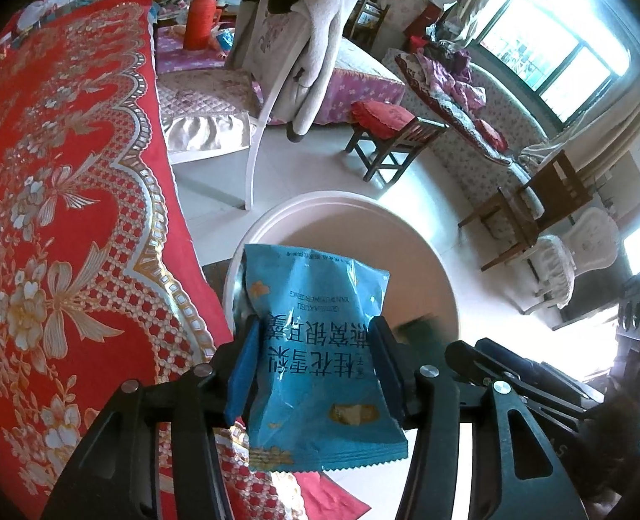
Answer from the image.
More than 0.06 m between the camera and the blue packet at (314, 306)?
Yes
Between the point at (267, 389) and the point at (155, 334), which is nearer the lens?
The point at (267, 389) is closest.
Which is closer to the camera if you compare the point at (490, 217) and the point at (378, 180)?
The nearer one is the point at (378, 180).
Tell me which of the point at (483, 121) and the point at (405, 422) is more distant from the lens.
Probably the point at (483, 121).
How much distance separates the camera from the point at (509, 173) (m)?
Approximately 1.414 m.
